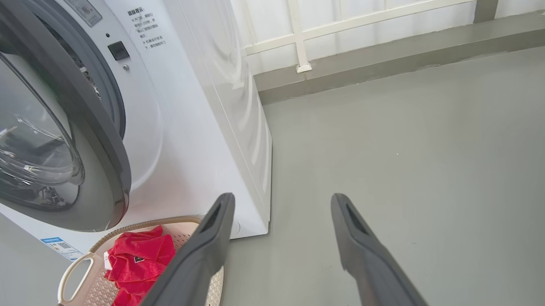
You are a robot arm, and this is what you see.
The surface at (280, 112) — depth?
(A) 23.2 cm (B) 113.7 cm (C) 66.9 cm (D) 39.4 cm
B
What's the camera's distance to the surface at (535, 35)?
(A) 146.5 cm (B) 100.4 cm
B
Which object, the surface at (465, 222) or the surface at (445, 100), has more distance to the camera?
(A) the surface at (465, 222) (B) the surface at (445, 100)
B
